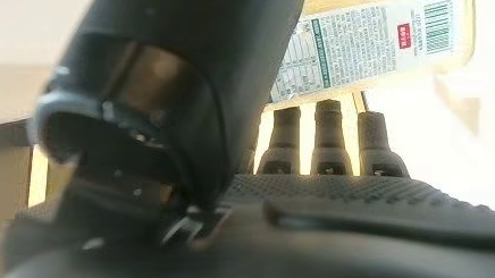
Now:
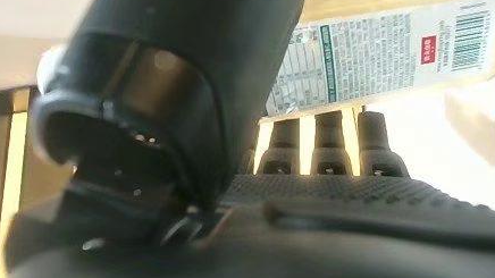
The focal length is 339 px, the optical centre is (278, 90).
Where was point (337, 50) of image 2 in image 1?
[327, 39]
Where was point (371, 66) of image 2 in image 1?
[357, 52]
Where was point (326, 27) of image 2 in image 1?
[316, 20]
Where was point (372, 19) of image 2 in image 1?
[354, 12]
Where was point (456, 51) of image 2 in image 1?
[429, 36]
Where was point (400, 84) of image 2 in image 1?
[384, 68]
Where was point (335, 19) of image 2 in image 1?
[324, 13]
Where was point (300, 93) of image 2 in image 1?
[298, 79]
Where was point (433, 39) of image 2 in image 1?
[407, 26]
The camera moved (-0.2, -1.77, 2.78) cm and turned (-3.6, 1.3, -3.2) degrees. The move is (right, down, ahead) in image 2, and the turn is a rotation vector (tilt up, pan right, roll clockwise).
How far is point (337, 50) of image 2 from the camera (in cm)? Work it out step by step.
Same point in image 1: (327, 39)
Lens distortion: small
Without the rotation = (327, 39) rotated by (3.6, -1.3, 3.2) degrees = (323, 20)
Parallax in y = 20 - 50 = -30 px
Pixels from centre = 20 - 90 = -70 px
Depth = (focal length * move down - pixels from centre * move ahead) / parallax = (339 * (-1.77) - (-70) * 2.78) / (-30) = (-600.03 - (-194.6)) / (-30) = -405.43 / (-30) = 13.5 cm
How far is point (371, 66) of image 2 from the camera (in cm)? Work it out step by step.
Same point in image 1: (357, 52)
Lens distortion: small
Without the rotation = (357, 52) rotated by (3.6, -1.3, 3.2) degrees = (352, 35)
Parallax in y = 35 - 66 = -31 px
Pixels from centre = 35 - 90 = -55 px
Depth = (focal length * move down - pixels from centre * move ahead) / parallax = (339 * (-1.77) - (-55) * 2.78) / (-31) = (-600.03 - (-152.9)) / (-31) = -447.13 / (-31) = 14.4 cm
